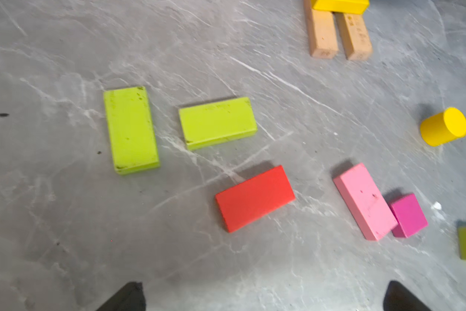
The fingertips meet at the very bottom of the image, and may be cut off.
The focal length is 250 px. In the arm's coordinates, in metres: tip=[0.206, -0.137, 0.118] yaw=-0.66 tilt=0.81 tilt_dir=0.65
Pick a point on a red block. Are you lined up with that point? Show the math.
Red block: at (254, 199)
Spot straight below the gripper: (225, 268)
Offset right in the picture ~ 0.018 m
Offset up in the picture ~ 0.048 m
Picture right, in the arm's axes = (cos(yaw), sin(yaw)) = (cos(-0.66), sin(-0.66)) = (0.790, -0.613)
Picture up, in the arm's axes = (-sin(yaw), cos(yaw)) = (0.613, 0.790)
Move = offset right * picture right + offset up * picture up = 0.018 * (0.790, -0.613) + 0.048 * (0.613, 0.790) = (0.044, 0.027) m
New position = tip + move = (0.206, -0.137) + (0.044, 0.027) = (0.250, -0.110) m
Length of the move = sqrt(0.044**2 + 0.027**2) = 0.052 m
Lined up (within 0.02 m)? 0.052 >= 0.02, so no
